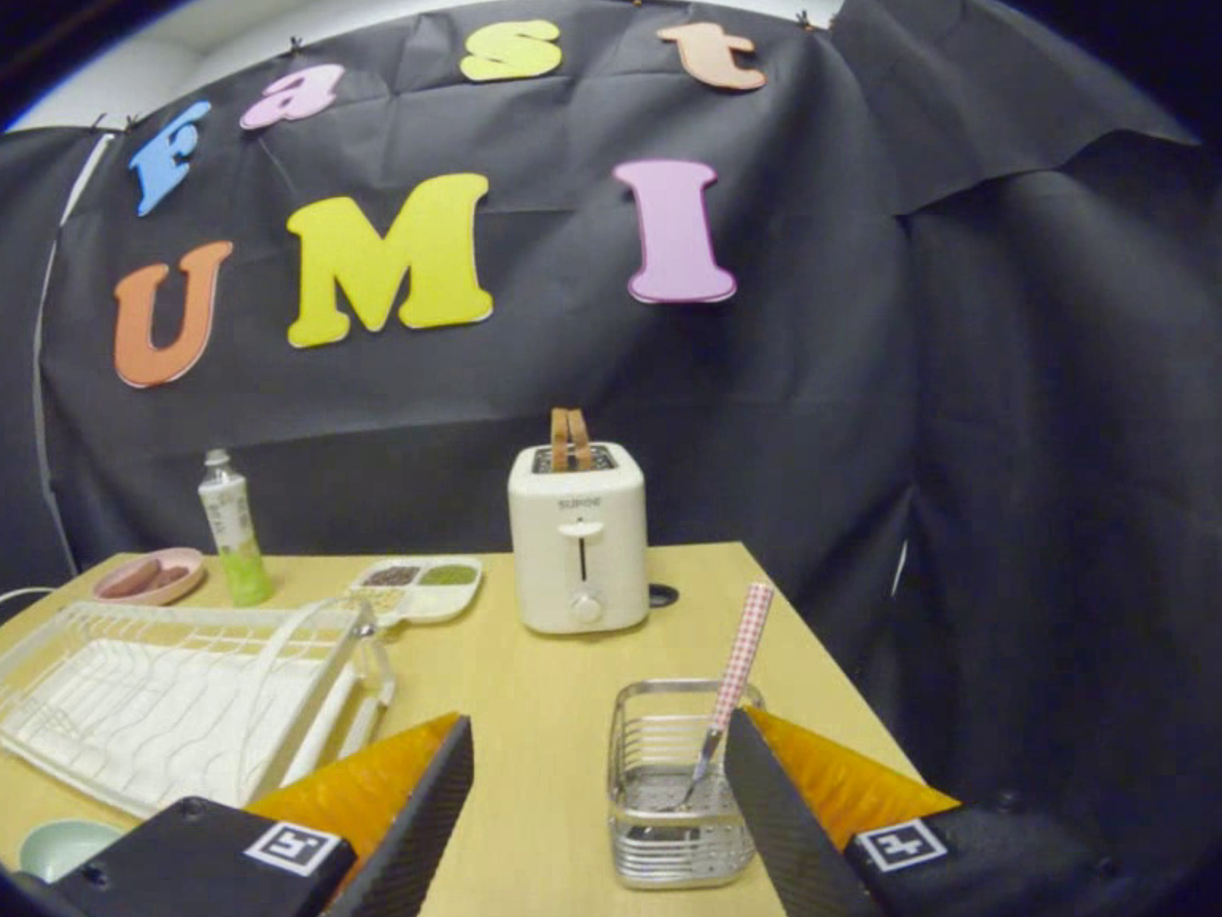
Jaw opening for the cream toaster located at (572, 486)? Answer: approximately 115 mm
